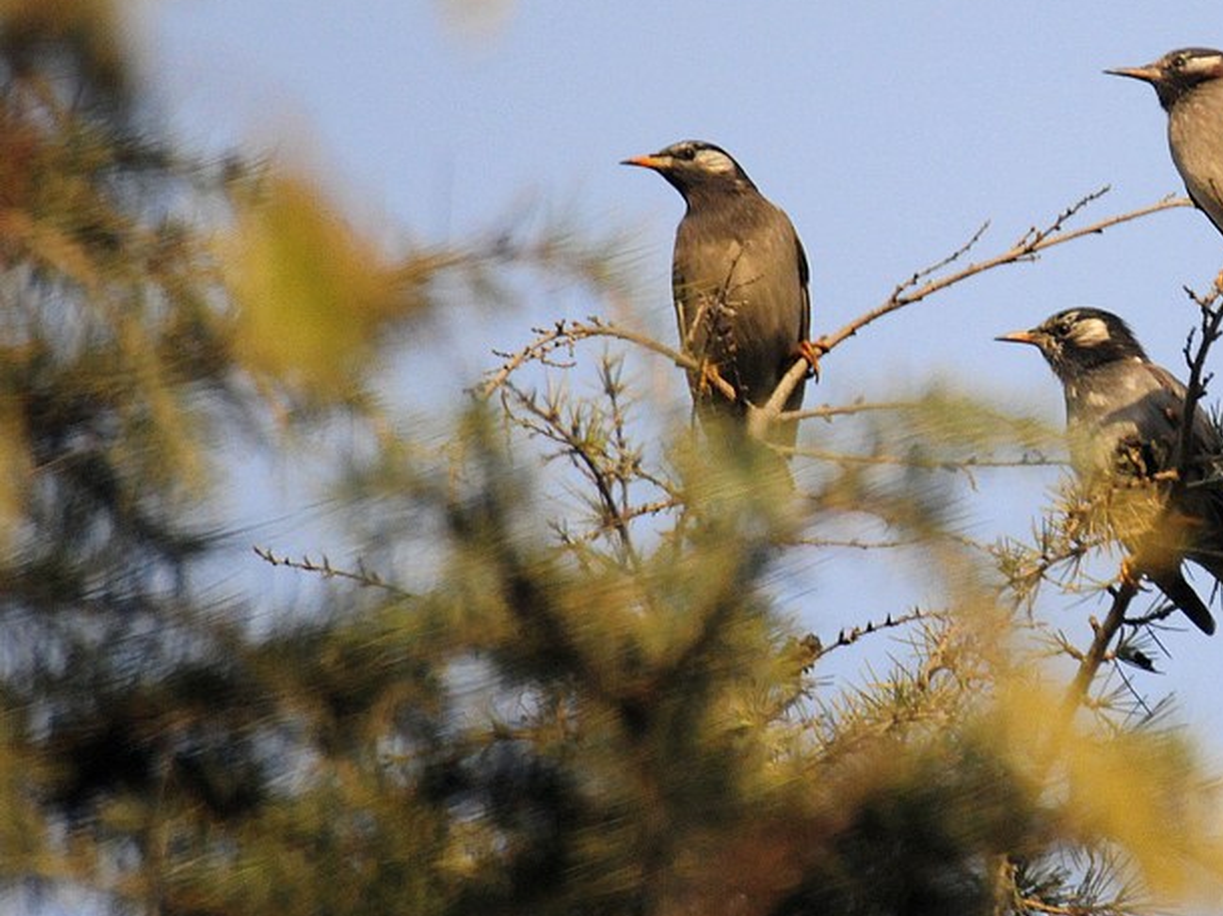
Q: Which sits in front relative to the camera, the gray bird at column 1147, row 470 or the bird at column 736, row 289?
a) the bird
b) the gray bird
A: b
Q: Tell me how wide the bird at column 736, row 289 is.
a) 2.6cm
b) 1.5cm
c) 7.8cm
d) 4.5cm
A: c
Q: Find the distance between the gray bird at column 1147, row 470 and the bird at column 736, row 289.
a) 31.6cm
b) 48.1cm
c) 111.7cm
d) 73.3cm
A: a
